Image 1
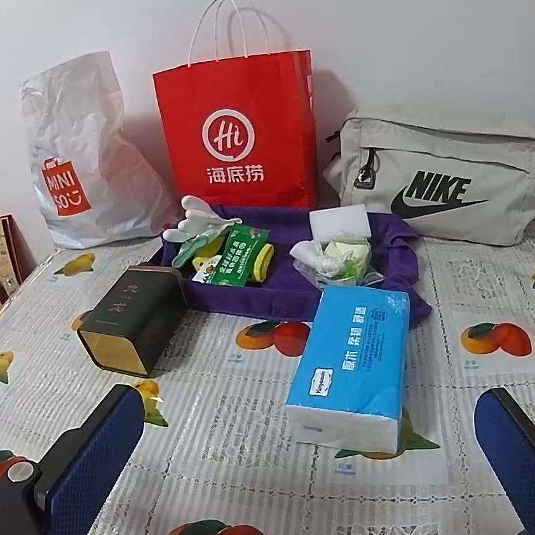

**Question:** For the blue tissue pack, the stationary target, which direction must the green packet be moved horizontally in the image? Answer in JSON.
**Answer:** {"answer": "right"}

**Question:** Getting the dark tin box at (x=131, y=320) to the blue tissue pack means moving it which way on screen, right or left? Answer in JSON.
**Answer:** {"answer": "right"}

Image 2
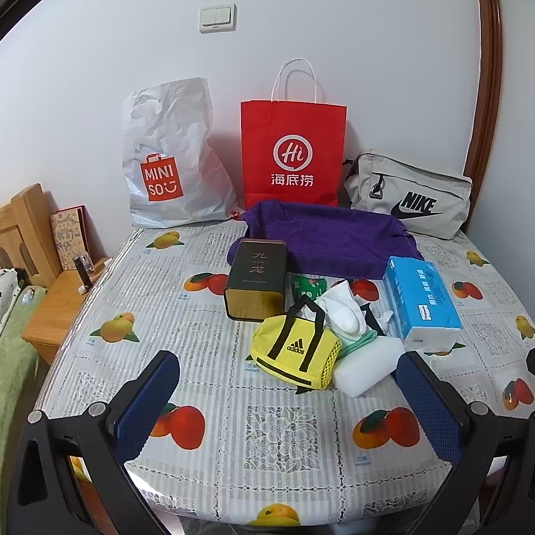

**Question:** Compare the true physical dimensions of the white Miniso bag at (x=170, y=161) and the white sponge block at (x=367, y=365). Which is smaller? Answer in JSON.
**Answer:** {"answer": "white sponge block"}

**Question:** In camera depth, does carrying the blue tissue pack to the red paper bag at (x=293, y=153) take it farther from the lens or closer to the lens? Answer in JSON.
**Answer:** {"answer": "farther"}

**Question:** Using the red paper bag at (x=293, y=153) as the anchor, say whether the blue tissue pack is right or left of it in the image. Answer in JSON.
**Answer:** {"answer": "right"}

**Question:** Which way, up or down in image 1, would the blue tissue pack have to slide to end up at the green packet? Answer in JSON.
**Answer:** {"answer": "up"}

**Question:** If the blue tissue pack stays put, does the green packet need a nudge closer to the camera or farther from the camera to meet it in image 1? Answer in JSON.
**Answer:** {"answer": "closer"}

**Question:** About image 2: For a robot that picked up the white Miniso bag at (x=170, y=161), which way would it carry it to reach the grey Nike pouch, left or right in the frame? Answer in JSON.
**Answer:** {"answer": "right"}

